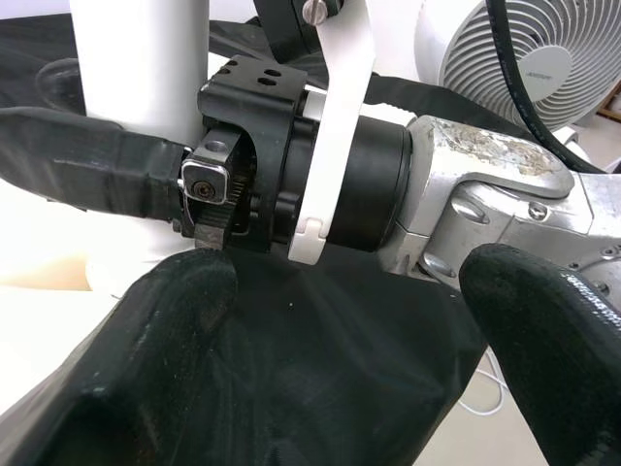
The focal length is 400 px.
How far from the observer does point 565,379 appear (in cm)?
6.5

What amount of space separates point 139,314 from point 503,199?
3.88 inches

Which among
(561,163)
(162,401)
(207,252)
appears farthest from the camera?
(561,163)

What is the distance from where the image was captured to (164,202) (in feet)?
0.337

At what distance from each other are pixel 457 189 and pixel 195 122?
78 mm

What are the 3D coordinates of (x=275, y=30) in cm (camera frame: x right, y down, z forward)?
(-1.0, -5.4, 10.3)

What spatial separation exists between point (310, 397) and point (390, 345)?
1.87 inches

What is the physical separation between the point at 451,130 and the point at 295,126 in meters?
0.046

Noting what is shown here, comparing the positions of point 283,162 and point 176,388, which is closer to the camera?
point 176,388

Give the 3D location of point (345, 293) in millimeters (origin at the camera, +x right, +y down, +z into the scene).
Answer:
(17, 31, 204)

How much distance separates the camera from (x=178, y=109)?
4.31 inches

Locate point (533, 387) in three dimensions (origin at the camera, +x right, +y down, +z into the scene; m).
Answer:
(0.042, 0.029, 0.074)

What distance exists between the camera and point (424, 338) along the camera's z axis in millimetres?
192

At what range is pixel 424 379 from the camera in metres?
0.178

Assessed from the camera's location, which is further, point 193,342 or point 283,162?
point 283,162

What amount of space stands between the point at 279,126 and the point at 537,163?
0.078 metres

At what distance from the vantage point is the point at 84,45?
0.333 ft

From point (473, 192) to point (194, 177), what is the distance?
0.077 m

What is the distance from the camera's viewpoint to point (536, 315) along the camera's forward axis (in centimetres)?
7.3

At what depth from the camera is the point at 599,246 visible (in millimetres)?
117

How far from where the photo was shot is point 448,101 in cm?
46.5

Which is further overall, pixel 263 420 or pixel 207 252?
pixel 263 420

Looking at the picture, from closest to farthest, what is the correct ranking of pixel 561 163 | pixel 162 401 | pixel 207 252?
pixel 162 401, pixel 207 252, pixel 561 163
